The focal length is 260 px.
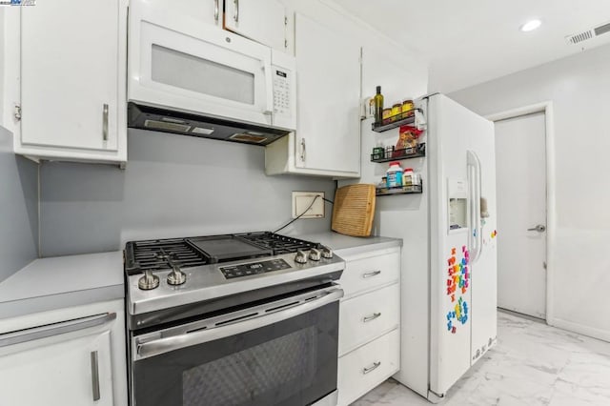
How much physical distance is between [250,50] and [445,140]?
116 centimetres

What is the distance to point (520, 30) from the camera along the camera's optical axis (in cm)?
211

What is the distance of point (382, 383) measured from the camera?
170 centimetres

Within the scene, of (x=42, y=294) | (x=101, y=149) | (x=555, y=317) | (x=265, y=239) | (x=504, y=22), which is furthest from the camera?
(x=555, y=317)

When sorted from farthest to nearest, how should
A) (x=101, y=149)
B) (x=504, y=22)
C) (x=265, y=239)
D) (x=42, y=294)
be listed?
(x=504, y=22) → (x=265, y=239) → (x=101, y=149) → (x=42, y=294)

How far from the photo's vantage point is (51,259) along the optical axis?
3.57 ft

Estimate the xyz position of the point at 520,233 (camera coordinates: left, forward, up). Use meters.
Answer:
(-2.27, 2.76, -0.32)

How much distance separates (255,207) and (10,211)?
1061 mm

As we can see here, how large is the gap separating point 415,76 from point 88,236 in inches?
102

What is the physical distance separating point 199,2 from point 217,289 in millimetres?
1273

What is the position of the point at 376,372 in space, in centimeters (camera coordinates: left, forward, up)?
(-42, 154, -99)

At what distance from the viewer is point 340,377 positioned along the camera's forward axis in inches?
53.9

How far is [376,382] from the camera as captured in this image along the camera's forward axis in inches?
60.6

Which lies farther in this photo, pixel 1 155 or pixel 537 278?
pixel 537 278

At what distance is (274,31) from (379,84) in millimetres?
929

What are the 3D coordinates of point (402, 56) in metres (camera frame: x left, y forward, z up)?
(-0.85, 2.30, 1.28)

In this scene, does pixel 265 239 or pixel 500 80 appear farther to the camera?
pixel 500 80

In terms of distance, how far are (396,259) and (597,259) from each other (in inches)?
80.0

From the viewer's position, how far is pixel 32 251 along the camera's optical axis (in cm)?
105

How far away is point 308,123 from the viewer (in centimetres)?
160

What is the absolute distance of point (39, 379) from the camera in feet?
2.29

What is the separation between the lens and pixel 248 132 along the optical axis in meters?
1.44

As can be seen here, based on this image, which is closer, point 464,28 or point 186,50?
point 186,50
